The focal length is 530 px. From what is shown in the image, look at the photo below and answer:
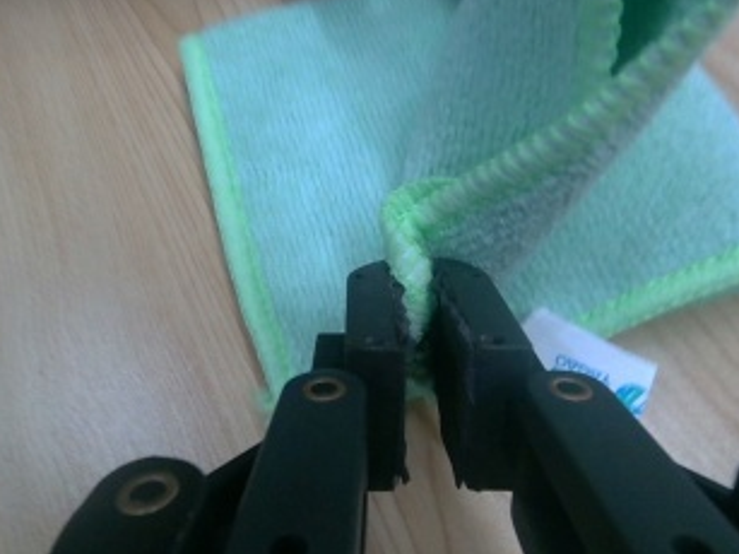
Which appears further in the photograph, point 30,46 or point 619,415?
point 30,46

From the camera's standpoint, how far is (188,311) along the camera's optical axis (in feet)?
0.43

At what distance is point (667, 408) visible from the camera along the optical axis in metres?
0.11

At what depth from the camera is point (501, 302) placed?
82mm

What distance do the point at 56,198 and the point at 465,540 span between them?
141 mm

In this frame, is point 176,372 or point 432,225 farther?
point 176,372

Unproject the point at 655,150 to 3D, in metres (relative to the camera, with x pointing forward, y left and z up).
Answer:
(0.100, -0.055, 0.024)

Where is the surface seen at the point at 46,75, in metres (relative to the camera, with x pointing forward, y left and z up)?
(0.170, 0.106, 0.066)

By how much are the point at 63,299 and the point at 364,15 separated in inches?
4.87

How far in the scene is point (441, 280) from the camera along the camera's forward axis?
3.59 inches

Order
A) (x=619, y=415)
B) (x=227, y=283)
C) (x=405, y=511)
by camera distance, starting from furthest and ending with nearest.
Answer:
(x=227, y=283) > (x=405, y=511) > (x=619, y=415)

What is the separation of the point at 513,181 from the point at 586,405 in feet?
0.13

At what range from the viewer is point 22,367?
0.428 feet

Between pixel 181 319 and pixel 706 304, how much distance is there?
0.13 meters

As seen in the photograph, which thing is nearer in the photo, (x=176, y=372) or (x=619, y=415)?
(x=619, y=415)

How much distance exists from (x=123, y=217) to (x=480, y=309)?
0.11 m

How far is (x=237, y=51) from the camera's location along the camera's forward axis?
0.17 metres

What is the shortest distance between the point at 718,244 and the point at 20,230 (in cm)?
17.0

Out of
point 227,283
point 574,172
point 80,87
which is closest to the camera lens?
point 574,172

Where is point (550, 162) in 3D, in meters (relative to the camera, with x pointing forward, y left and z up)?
(0.084, -0.029, 0.018)

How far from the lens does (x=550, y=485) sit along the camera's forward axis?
63 mm

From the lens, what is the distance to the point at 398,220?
0.10 meters

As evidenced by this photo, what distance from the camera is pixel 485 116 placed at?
9.7cm
